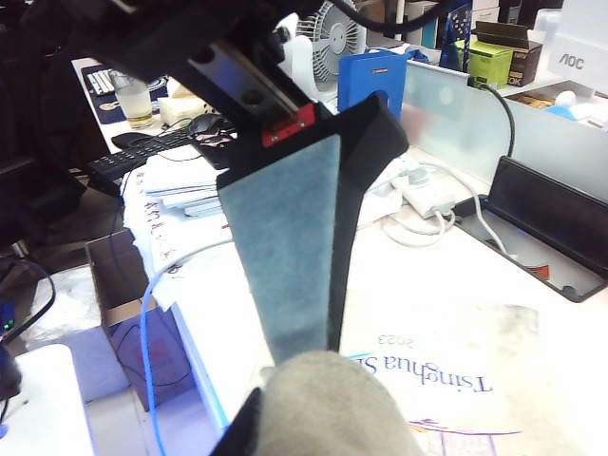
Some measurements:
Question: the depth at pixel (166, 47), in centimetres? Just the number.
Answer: 10.4

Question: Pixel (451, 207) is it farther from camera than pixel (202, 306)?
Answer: Yep.

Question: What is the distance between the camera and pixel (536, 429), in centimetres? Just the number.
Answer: 43.2

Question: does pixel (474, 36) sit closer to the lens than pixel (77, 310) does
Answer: Yep.

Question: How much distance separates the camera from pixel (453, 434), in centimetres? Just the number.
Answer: 43.0

